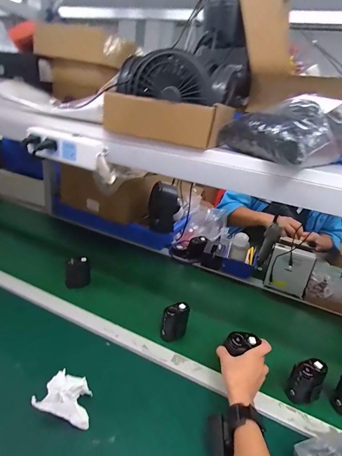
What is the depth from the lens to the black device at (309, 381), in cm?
56.1
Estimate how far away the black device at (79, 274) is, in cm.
76.3
